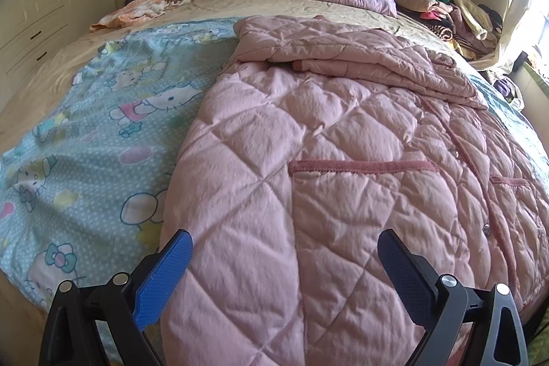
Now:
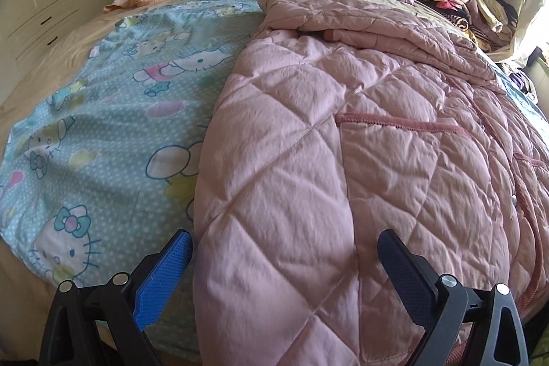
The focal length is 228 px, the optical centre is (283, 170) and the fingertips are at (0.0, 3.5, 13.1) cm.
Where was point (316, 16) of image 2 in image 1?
[284, 47]
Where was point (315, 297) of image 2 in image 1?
[259, 338]
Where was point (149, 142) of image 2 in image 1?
[122, 188]
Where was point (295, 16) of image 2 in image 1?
[263, 48]
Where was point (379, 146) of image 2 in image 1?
[329, 197]
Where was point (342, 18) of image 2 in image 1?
[311, 47]
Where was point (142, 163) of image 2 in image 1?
[116, 208]
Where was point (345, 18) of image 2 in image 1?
[314, 48]
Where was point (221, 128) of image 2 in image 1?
[180, 183]
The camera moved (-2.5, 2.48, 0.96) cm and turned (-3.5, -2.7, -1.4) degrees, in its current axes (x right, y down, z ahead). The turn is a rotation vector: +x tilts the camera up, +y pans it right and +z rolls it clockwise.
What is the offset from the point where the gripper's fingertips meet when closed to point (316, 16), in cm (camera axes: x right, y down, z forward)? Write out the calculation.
Match in image 1: (284, 47)
Lens distortion: too large to triangulate
Estimated depth ≈ 24.2 cm
Right of the camera ≈ 4.3 cm
Down from the camera ≈ -19.9 cm
Offset = (right, down, depth) − fingertips = (4.3, -19.9, 24.2) − (0.0, 3.5, 13.1) = (4.3, -23.4, 11.1) cm
Would the fingertips close on that exact spot? no
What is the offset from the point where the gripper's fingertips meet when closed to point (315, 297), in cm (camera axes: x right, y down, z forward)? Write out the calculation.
Match in image 1: (259, 338)
Lens distortion: too large to triangulate
Estimated depth ≈ 9.3 cm
Right of the camera ≈ 1.5 cm
Down from the camera ≈ 5.9 cm
Offset = (right, down, depth) − fingertips = (1.5, 5.9, 9.3) − (0.0, 3.5, 13.1) = (1.5, 2.4, -3.8) cm
Would the fingertips close on that exact spot? maybe
